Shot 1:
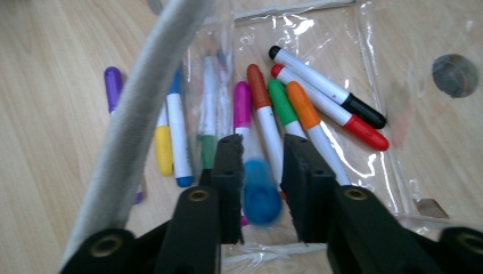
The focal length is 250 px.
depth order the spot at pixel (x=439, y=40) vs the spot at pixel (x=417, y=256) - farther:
spot at pixel (x=439, y=40)
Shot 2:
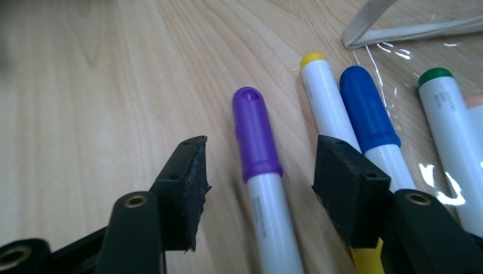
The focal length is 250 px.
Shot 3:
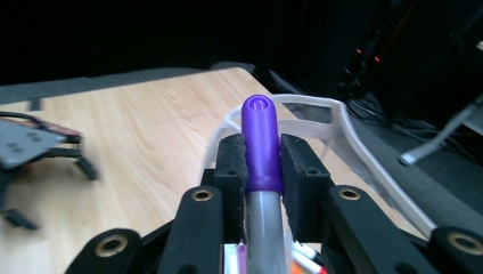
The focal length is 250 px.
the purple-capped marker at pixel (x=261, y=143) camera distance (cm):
10.2
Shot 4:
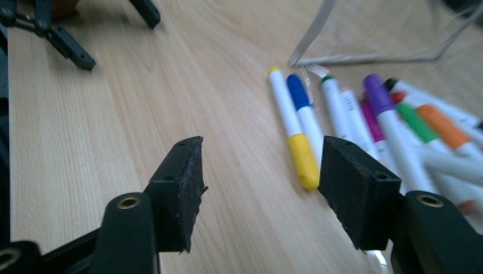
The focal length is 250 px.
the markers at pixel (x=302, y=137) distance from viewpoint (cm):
20.9
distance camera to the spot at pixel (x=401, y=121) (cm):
24.1
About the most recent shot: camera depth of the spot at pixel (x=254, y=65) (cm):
27.8
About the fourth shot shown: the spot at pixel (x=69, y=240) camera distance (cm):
16.3
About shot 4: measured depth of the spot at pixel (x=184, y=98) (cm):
24.1
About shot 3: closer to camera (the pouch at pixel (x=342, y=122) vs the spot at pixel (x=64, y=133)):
pouch at pixel (x=342, y=122)
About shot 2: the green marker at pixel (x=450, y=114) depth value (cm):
11.1
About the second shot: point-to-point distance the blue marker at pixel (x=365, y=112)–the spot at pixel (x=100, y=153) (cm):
12.7
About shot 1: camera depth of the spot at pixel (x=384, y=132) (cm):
25.2
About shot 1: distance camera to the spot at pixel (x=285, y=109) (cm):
23.8
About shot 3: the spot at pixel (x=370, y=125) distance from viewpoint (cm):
179.4
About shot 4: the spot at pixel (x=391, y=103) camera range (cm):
22.9
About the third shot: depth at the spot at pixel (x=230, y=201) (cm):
7.4
